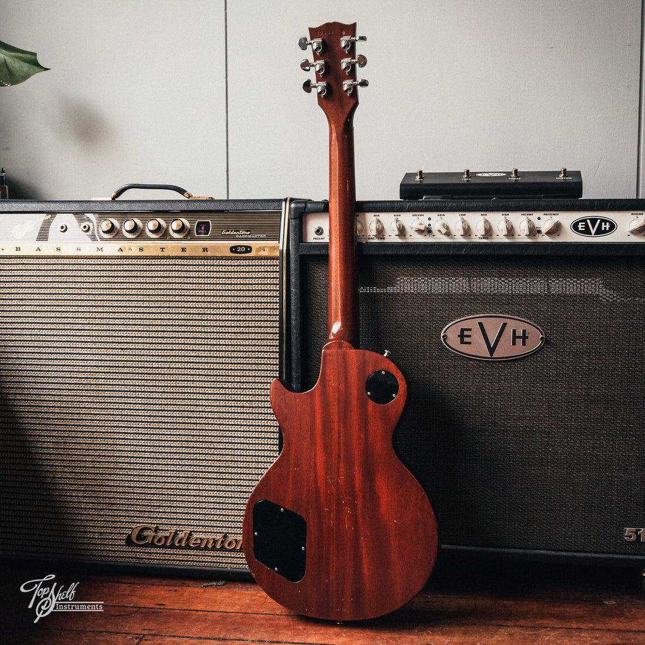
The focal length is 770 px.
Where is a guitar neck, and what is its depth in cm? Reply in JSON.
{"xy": [340, 165], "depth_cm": 134.4}
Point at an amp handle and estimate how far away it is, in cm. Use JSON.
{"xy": [154, 187], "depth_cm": 147.3}
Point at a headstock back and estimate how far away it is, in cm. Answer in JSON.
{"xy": [334, 68], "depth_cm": 134.5}
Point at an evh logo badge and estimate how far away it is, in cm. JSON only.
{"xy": [492, 337], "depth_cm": 135.1}
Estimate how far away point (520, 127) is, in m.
1.721
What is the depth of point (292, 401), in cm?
131.5
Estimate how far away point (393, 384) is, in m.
1.283
